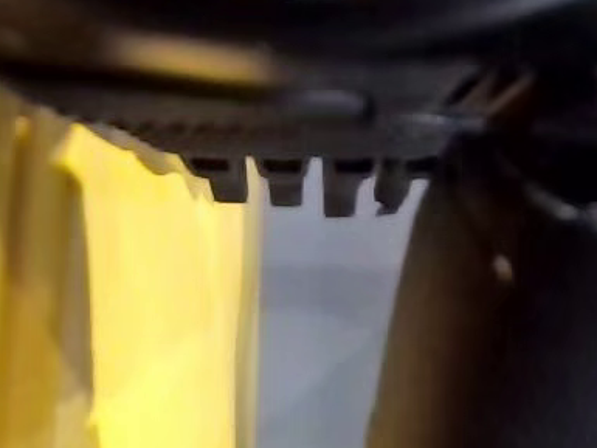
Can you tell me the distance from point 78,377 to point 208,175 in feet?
0.183

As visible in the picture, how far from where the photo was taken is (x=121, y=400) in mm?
129

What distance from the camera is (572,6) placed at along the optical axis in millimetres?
44

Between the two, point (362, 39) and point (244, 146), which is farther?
point (244, 146)

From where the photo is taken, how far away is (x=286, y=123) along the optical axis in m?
0.061

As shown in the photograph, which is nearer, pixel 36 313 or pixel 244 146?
pixel 244 146

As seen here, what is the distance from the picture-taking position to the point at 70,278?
0.108 metres

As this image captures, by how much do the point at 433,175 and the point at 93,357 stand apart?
98 mm

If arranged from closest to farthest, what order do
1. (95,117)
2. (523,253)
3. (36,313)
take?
(523,253) < (95,117) < (36,313)

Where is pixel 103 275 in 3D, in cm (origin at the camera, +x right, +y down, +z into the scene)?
(-5.2, 1.4, 12.4)

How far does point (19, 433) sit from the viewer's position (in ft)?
0.286

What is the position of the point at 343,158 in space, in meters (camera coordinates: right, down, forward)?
(0.008, -0.011, 0.082)

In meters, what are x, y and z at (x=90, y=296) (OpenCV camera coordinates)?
(-0.052, 0.019, 0.117)

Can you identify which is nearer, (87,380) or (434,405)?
(434,405)

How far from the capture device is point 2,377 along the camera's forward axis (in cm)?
8.7

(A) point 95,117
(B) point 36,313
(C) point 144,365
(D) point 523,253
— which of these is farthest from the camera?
(C) point 144,365

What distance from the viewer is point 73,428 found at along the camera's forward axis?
10.2 cm

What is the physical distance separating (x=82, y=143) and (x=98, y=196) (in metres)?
0.015

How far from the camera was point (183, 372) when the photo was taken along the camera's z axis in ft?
0.614

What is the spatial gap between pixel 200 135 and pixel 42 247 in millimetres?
54

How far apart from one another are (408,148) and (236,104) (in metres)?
0.029

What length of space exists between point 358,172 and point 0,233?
71 millimetres

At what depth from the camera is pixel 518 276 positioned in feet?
0.124
